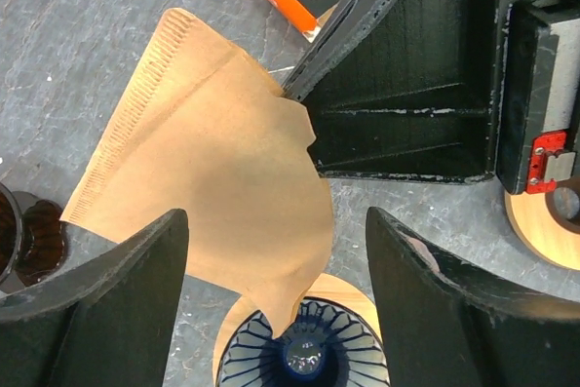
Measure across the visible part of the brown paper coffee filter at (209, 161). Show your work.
Actual size: about 8.6 cm
Edges: (115, 110), (332, 227)
Size in pixels = sqrt((332 - 115)^2 + (227 - 110)^2) = 247 px
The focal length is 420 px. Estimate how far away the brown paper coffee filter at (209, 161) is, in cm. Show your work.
Distance = focal length * actual size / size in pixels = 420 * 8.6 / 247 = 14.6 cm
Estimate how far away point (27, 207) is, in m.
0.401
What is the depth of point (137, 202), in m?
0.153
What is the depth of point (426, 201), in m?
0.395
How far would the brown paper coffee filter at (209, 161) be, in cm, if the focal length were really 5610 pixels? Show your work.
Distance = focal length * actual size / size in pixels = 5610 * 8.6 / 247 = 195.3 cm
